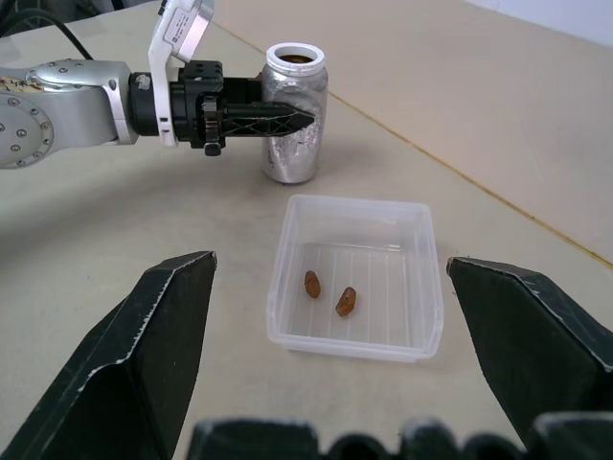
Q1. For the log: distance between the jar at x=295, y=154 and the box at x=353, y=281 (millimeters)?
A1. approx. 118 millimetres

Q2. Now find how far the surface at x=36, y=75 is from the surface at x=97, y=120. [millimeters]
A2. approx. 44 millimetres

Q3. The box at x=353, y=281 — depth (millimeters)?
A3. approx. 274 millimetres

Q4. Along the camera's depth axis, how much farther is the jar at x=295, y=154 than the surface at x=142, y=104 (millimeters)?
A4. approx. 49 millimetres

